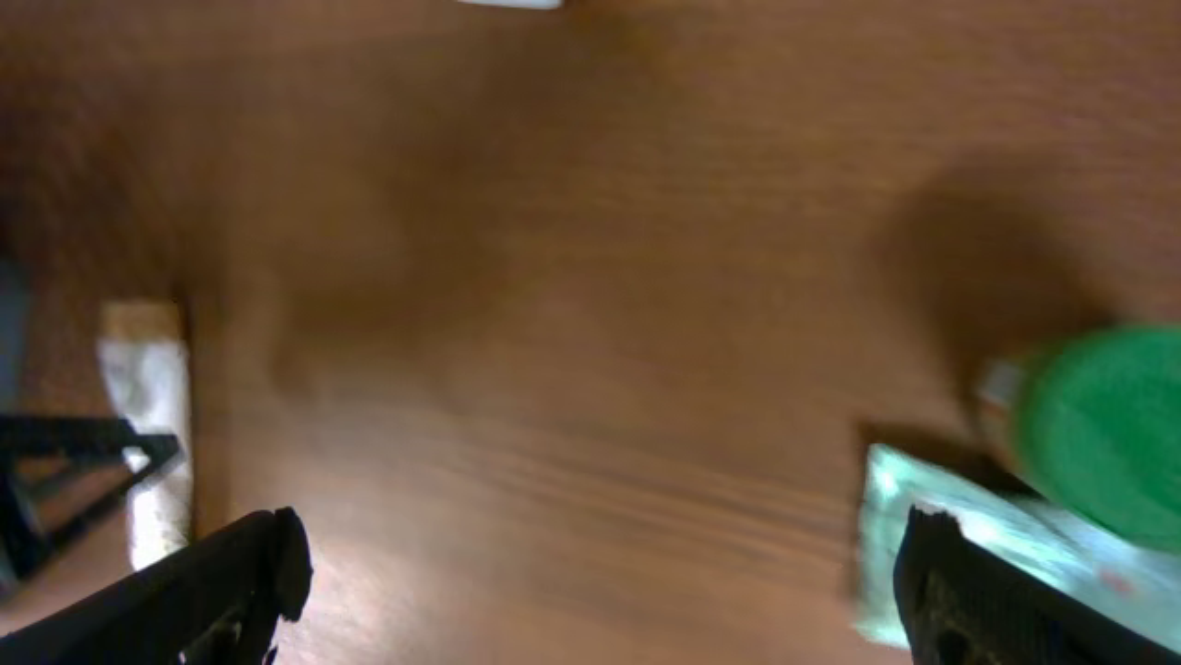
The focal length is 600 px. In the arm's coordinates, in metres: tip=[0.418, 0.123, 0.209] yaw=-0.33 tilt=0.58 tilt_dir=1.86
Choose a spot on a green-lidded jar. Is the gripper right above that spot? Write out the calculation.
Green-lidded jar: pixel (1080, 399)
Spot straight below the gripper: (743, 417)
Offset right in the image ≈ 0.108 m
Offset up in the image ≈ 0.018 m
Image right, in the arm's axes = (cos(yaw), sin(yaw)) = (cos(-0.33), sin(-0.33)) = (0.946, -0.324)
Image up, in the arm's axes = (-sin(yaw), cos(yaw)) = (0.324, 0.946)
Move = offset right * image right + offset up * image up = 0.108 * (0.946, -0.324) + 0.018 * (0.324, 0.946) = (0.108, -0.018) m
Goal = tip + move = (0.418, 0.123) + (0.108, -0.018) = (0.526, 0.105) m
Distance to move = sqrt(0.108^2 + (-0.018)^2) = 0.109 m
Lined up (within 0.02 m)? 0.109 >= 0.02, so no
